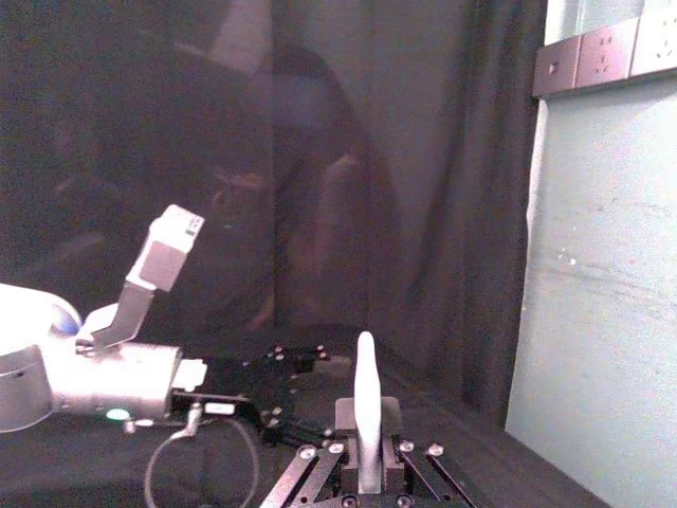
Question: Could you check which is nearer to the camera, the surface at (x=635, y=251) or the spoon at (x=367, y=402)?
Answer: It looks like the spoon at (x=367, y=402) is nearer.

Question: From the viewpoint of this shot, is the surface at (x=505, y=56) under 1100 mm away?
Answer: yes

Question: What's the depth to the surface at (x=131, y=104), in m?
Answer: Maybe 0.686 m.

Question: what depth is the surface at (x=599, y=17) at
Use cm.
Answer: Roughly 70.1 cm.

